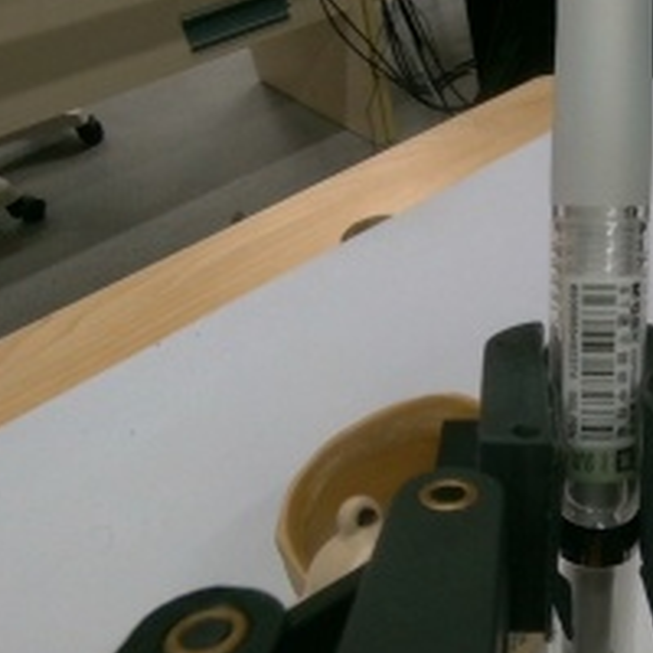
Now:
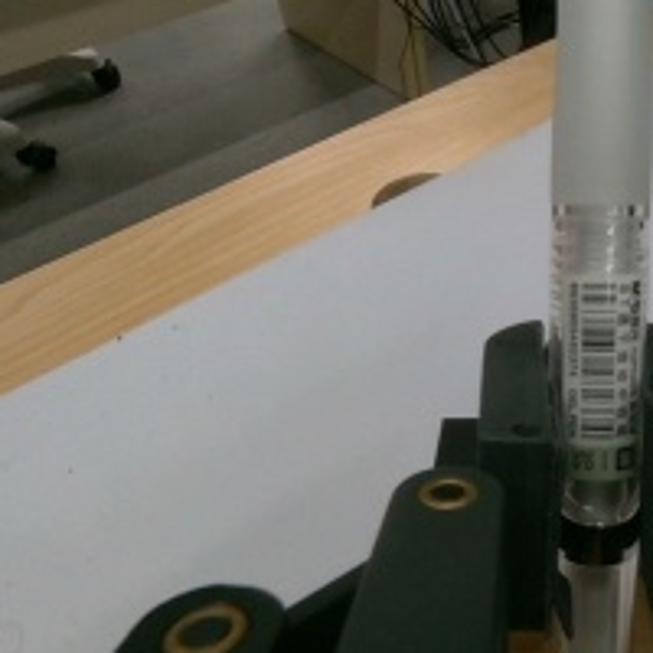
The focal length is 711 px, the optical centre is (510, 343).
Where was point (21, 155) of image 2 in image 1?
[11, 208]
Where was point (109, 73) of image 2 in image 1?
[92, 128]
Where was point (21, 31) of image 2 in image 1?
[17, 96]
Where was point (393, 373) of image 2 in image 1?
[362, 356]
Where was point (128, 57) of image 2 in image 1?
[111, 113]
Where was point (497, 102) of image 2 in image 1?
[442, 155]
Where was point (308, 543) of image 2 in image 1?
[306, 467]
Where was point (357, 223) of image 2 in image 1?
[333, 253]
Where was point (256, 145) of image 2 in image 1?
[235, 191]
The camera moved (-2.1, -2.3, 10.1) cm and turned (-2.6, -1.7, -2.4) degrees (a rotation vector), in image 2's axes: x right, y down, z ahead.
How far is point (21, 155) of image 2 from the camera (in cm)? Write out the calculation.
Match in image 1: (11, 208)
Lens distortion: small
Corrected for the turn = (11, 208) rotated by (2.6, 1.7, 2.4) degrees = (44, 157)
Parallax in x = 44 − 21 = 23 px
Pixels from centre = 44 − 510 = -466 px
Depth = (focal length × move right − pixels from centre × move ahead) ÷ parallax = (711 × (-2.1) − (-466) × 10.1) ÷ 23 = (-1493.1 − (-4706.6)) ÷ 23 = 3213.5 ÷ 23 = 139.7 cm
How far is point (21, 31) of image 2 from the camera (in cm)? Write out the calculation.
Match in image 1: (17, 96)
Lens distortion: small
Corrected for the turn = (17, 96) rotated by (2.6, 1.7, 2.4) degrees = (51, 44)
Parallax in x = 51 − 21 = 30 px
Pixels from centre = 51 − 510 = -459 px
Depth = (focal length × move right − pixels from centre × move ahead) ÷ parallax = (711 × (-2.1) − (-459) × 10.1) ÷ 30 = (-1493.1 − (-4635.9)) ÷ 30 = 3142.8 ÷ 30 = 104.8 cm
